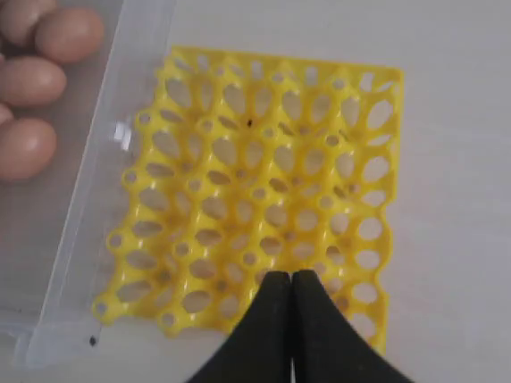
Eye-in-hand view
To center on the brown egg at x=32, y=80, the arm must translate left.
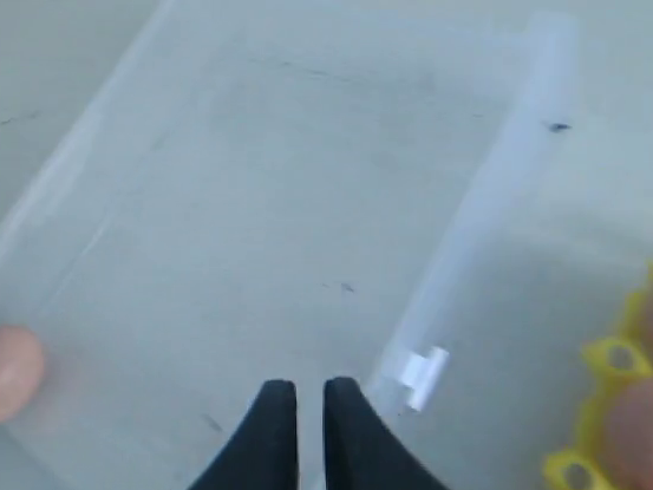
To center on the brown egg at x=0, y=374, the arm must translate left.
